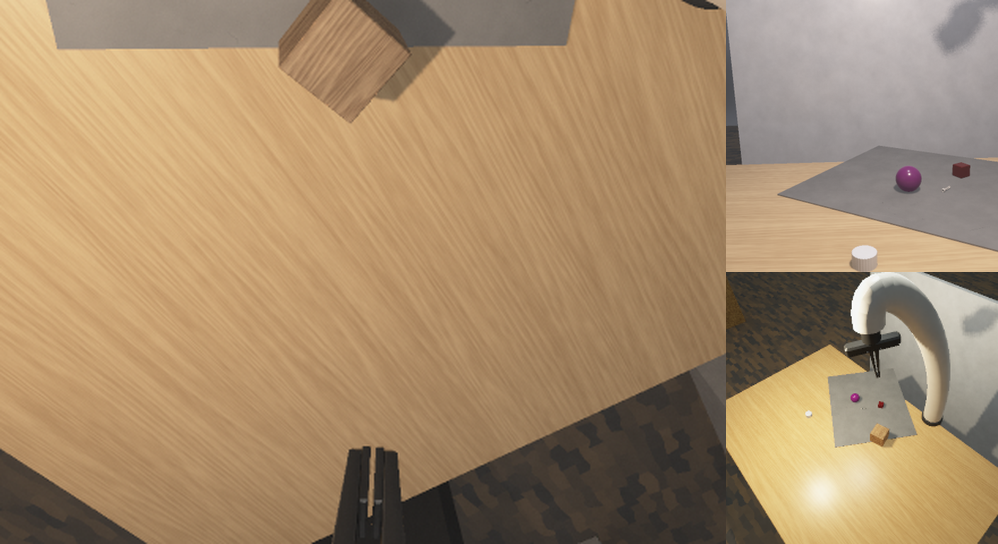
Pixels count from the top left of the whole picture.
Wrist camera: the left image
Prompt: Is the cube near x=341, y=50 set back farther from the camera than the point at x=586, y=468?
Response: No

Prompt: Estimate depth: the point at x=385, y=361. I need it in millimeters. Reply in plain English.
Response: Relative to the camera, the point at x=385, y=361 sits at a depth of 623 mm.

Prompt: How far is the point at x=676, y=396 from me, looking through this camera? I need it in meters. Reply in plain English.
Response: From the lens, the point at x=676, y=396 is about 1.909 m away.

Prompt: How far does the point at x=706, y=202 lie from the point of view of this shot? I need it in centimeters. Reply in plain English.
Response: The point at x=706, y=202 has a depth from the camera of 55.5 cm.

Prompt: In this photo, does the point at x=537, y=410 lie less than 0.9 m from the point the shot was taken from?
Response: Yes

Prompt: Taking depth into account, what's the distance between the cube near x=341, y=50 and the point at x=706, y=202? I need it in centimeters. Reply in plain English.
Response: The Euclidean distance from the cube near x=341, y=50 to the point at x=706, y=202 measures 34.9 cm.

